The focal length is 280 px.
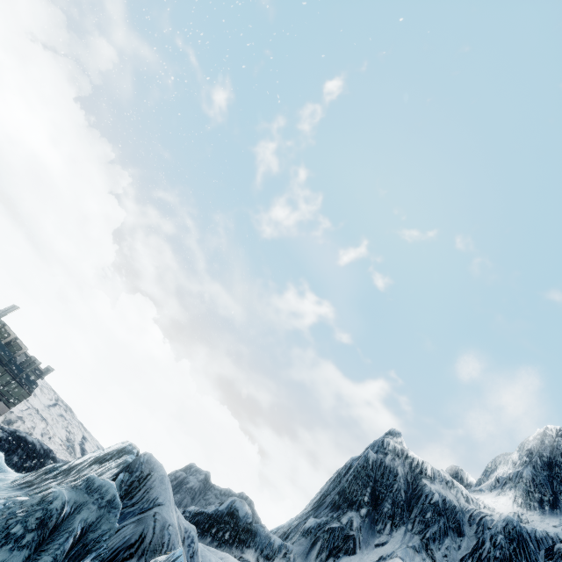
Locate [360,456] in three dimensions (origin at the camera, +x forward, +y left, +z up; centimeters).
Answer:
(2217, -627, -1382)

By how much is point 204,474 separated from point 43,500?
39454 millimetres

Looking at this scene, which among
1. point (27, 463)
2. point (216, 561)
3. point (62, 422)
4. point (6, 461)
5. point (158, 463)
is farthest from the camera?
point (62, 422)

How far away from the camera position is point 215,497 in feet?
114

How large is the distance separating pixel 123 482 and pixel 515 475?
2922 cm

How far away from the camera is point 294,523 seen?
696 inches

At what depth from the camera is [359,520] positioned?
1648cm

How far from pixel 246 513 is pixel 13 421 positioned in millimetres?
28515

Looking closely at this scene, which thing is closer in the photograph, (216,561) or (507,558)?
(216,561)

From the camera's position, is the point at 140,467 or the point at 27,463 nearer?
the point at 140,467

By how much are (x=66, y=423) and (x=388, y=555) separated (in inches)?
2073

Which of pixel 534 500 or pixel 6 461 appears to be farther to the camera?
pixel 534 500

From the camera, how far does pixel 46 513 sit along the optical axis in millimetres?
4121

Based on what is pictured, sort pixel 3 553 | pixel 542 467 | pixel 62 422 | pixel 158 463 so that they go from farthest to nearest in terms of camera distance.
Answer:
1. pixel 62 422
2. pixel 542 467
3. pixel 158 463
4. pixel 3 553

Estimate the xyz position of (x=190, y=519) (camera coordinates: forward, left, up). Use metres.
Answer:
(14.06, 4.55, -11.93)

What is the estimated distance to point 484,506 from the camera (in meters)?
19.2

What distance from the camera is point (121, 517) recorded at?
208 inches

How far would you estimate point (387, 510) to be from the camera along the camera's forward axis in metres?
17.2

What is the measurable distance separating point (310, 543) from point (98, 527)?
15383mm

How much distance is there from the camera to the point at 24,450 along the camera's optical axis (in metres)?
19.0

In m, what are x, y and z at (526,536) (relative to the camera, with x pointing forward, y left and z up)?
(14.55, -12.71, -13.25)

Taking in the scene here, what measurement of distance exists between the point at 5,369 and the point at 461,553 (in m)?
38.4

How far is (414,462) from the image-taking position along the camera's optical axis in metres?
21.2
